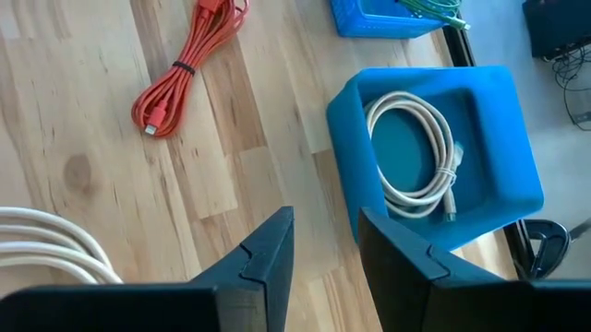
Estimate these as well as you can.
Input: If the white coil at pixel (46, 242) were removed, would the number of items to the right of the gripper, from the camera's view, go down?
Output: No.
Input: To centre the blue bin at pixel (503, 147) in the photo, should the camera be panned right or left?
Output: Right.
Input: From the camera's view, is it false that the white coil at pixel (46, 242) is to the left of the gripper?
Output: No.
